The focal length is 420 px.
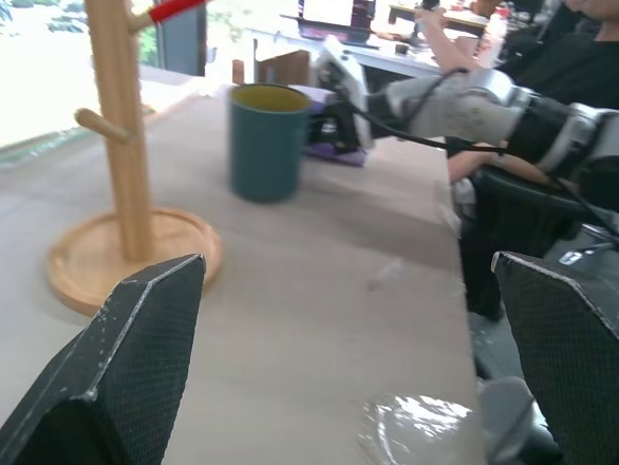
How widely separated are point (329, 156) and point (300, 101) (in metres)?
0.13

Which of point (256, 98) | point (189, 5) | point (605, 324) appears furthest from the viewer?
point (256, 98)

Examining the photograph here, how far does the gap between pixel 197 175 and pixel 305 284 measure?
0.20 m

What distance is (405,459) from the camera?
221 mm

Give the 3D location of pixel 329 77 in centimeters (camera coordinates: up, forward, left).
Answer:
(16.2, 43.7, -2.1)

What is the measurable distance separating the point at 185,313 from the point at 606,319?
76mm

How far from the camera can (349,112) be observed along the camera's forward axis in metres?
0.44

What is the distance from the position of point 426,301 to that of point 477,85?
0.20 meters

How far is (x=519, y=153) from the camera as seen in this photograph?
1.282ft

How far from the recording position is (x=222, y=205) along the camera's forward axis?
1.347 feet

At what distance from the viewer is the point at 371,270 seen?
1.169ft

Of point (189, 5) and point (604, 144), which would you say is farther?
point (604, 144)

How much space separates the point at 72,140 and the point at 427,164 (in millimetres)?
460

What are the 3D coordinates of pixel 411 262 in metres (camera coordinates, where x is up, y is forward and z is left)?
(-0.027, 0.372, -0.092)

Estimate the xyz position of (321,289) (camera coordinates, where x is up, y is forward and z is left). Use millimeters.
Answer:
(-45, 327, -10)

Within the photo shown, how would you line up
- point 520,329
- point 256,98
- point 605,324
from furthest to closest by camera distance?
point 256,98 → point 520,329 → point 605,324

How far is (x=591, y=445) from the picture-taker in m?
0.07

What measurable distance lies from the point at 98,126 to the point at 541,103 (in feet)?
1.17

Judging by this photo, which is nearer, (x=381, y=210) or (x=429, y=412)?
(x=429, y=412)

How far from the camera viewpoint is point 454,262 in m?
0.38

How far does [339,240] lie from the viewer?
1.275 ft

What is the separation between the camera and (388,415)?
0.24 metres

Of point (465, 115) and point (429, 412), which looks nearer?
point (429, 412)
